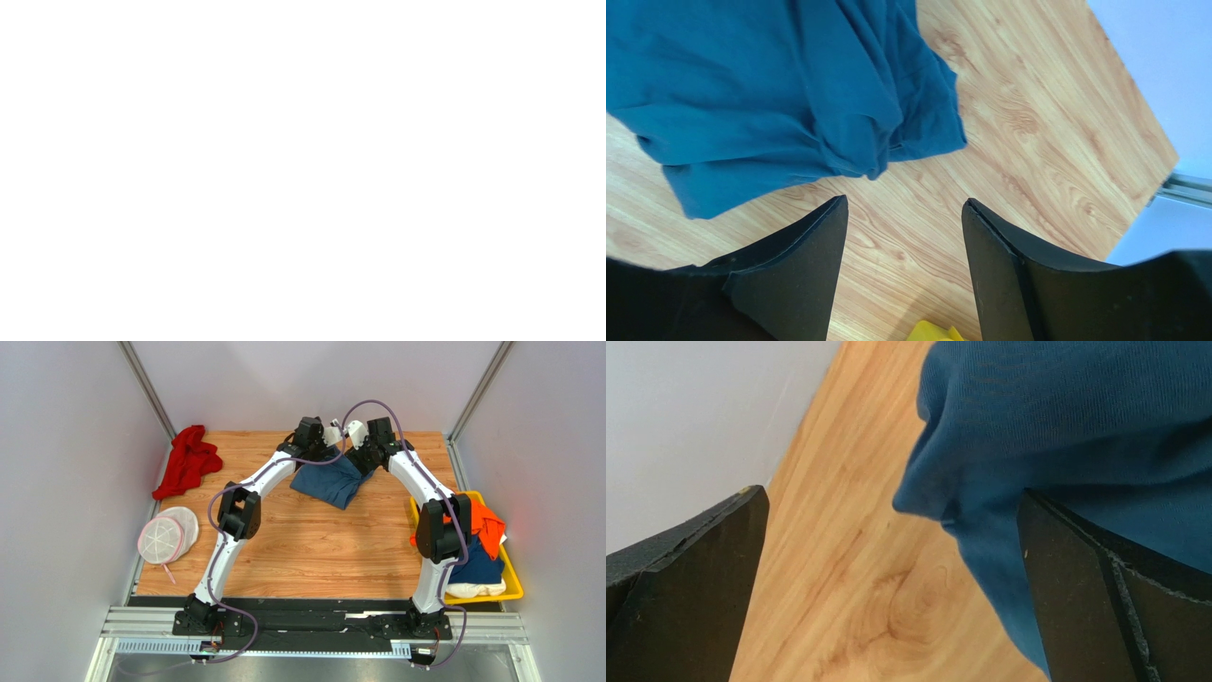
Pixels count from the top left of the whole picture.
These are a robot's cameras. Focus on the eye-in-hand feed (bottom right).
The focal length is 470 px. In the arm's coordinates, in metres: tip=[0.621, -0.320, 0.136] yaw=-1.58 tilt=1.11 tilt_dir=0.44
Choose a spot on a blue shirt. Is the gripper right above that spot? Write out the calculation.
Blue shirt: pixel (1161, 385)
Going straight down, the gripper lands at: (1039, 495)
Error right in the image ≈ 0.072 m
Error up in the image ≈ 0.034 m
Image right, in the arm's axes = (cos(yaw), sin(yaw)) = (cos(-1.58), sin(-1.58)) = (-0.009, -1.000)
Image up, in the arm's axes = (-sin(yaw), cos(yaw)) = (1.000, -0.009)
Move = error right · image right + error up · image up = 0.072 · (-0.009, -1.000) + 0.034 · (1.000, -0.009) = (0.033, -0.072) m
Goal = tip + move = (0.621, -0.320) + (0.033, -0.072) = (0.654, -0.392) m
Distance to move = √(0.033² + (-0.072)²) = 0.079 m
Lined up (within 0.02 m)? 0.079 ≥ 0.02, so no
